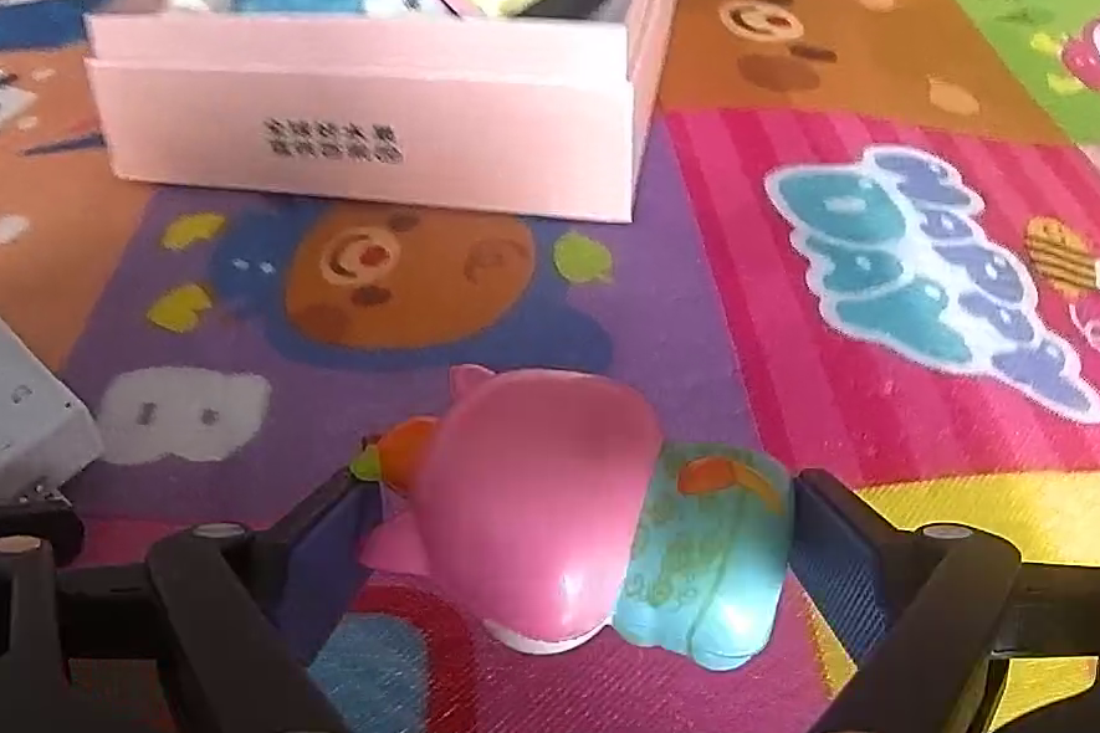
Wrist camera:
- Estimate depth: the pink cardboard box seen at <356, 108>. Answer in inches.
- I'd estimate 11.4 in.
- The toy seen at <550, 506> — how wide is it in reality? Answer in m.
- 0.038 m wide.
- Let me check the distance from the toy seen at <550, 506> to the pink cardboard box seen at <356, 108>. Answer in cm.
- 20.5 cm or so.
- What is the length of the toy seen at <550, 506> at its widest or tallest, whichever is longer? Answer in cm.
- Approximately 5.4 cm.
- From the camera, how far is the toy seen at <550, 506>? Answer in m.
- Close to 0.114 m.
